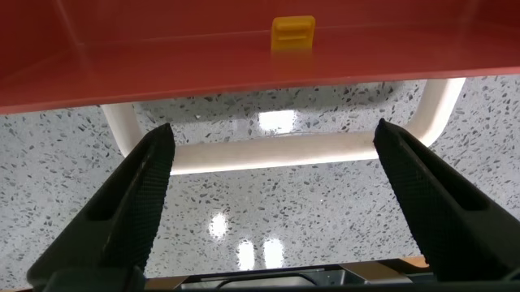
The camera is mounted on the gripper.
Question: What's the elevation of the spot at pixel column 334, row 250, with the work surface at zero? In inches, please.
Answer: 0.0 inches

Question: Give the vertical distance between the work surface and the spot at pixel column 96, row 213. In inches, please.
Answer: 3.3 inches

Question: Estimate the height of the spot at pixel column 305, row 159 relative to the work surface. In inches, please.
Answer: 1.2 inches

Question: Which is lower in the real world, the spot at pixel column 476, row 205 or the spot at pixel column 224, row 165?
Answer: the spot at pixel column 224, row 165

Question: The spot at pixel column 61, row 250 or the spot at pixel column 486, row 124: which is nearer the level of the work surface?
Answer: the spot at pixel column 486, row 124

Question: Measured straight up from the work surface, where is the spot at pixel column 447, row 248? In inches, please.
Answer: 3.7 inches

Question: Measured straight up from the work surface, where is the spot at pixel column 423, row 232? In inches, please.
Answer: 3.3 inches

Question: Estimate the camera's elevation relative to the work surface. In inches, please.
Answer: 5.4 inches

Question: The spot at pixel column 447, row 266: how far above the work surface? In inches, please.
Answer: 3.8 inches

